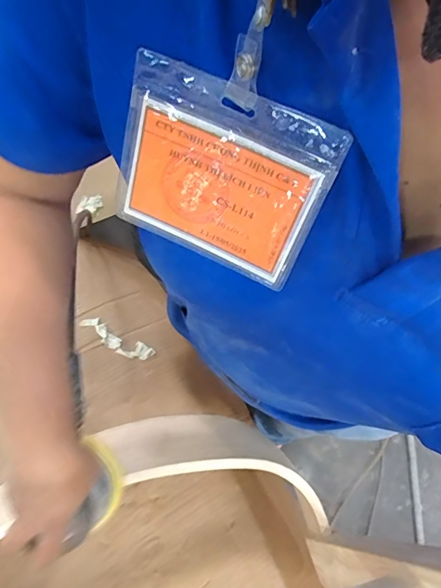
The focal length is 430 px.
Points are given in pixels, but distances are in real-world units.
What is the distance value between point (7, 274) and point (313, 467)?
117.7 centimetres

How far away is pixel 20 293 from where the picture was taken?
0.35 meters

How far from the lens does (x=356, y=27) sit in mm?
146

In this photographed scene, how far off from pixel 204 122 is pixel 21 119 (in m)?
0.13

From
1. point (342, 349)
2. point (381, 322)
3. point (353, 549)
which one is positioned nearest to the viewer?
point (381, 322)

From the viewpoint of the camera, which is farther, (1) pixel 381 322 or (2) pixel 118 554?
(2) pixel 118 554

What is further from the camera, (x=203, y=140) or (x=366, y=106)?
(x=203, y=140)

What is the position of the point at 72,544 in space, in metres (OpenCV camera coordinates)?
(-0.143, 0.242, 0.413)

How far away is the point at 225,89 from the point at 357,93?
0.182ft

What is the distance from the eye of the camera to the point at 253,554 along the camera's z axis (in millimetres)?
601

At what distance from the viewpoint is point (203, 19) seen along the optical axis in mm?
175

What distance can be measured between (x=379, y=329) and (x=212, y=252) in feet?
0.32

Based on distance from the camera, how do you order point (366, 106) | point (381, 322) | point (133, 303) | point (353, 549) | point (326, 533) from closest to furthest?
point (366, 106)
point (381, 322)
point (353, 549)
point (326, 533)
point (133, 303)

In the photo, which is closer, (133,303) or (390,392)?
(390,392)

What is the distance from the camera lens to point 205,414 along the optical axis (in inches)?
26.82

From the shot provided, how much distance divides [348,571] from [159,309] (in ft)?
1.59

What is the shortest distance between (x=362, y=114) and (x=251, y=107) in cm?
4.7

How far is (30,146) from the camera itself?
27.6 cm

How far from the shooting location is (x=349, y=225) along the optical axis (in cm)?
20.0

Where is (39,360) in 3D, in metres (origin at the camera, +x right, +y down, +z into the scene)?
(-0.151, 0.056, 0.358)

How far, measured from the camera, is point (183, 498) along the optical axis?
634mm

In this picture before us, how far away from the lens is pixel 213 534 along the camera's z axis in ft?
2.01

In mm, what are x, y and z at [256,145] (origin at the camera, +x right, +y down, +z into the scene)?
(16, -67, 192)
